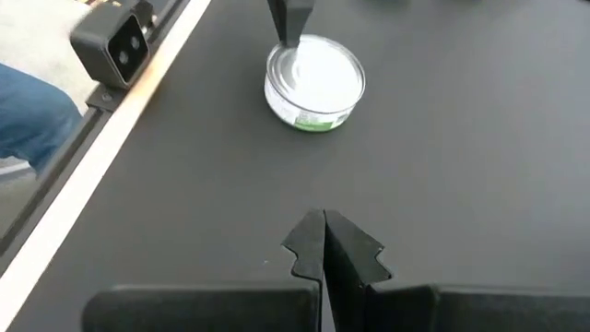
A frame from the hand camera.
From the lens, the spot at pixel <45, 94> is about 19.8 inches away.
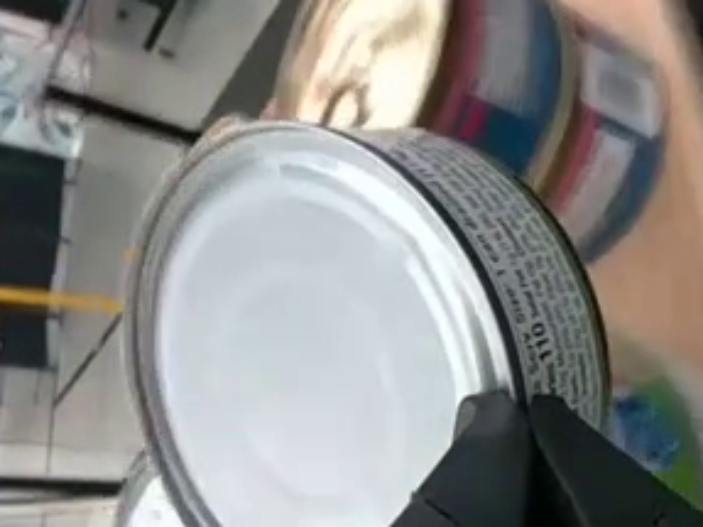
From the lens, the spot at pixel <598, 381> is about 4.5 inches away.
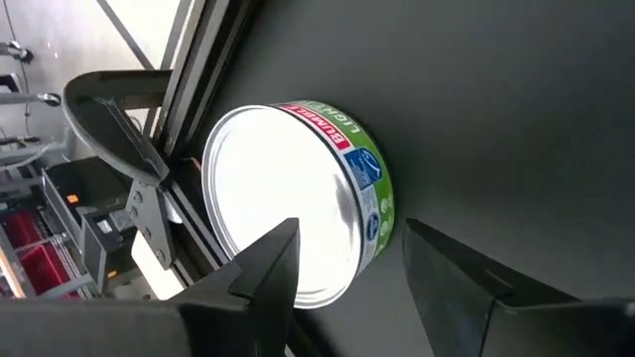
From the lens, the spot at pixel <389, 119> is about 4.7 inches away.
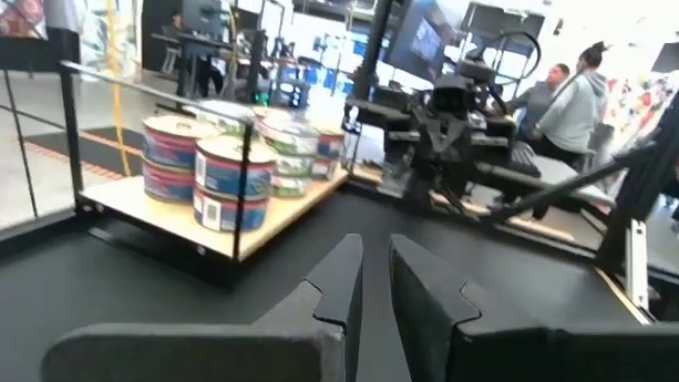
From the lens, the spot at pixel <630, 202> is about 24.2 inches away.
